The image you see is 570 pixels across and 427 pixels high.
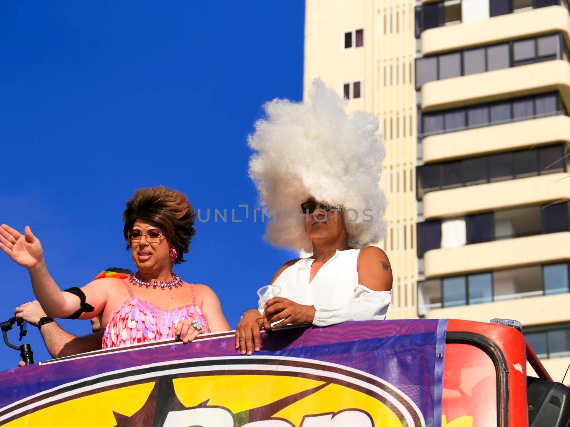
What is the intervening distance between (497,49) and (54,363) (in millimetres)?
56244

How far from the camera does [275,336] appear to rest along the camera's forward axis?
27.1 ft

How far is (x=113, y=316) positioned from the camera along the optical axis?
10187 mm

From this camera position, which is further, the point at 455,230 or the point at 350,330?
the point at 455,230

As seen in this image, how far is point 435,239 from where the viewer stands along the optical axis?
62.8 m

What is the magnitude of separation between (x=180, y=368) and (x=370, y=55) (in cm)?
6178

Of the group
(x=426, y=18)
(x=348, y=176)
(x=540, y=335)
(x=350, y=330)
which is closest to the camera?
(x=350, y=330)

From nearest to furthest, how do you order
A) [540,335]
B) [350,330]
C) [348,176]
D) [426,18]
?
1. [350,330]
2. [348,176]
3. [540,335]
4. [426,18]

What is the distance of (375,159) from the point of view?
10633 mm

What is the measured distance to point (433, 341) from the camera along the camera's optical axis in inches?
293

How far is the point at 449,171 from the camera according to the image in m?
64.0

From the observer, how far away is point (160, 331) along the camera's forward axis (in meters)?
10.1

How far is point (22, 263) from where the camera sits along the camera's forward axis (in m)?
9.04

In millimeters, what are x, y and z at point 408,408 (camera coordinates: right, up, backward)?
(462, -732, -7188)

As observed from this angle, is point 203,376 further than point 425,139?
No

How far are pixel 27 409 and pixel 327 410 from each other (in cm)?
199

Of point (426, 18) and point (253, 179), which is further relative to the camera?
point (426, 18)

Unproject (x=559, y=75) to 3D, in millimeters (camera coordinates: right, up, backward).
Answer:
(8833, 4462, -61754)

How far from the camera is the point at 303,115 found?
10680mm

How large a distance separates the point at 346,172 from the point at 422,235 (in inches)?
2091

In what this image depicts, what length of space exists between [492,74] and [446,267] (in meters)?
7.08

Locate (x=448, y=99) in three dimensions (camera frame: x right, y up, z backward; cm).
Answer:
(550, 383, -6456)

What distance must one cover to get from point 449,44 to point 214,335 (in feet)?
191
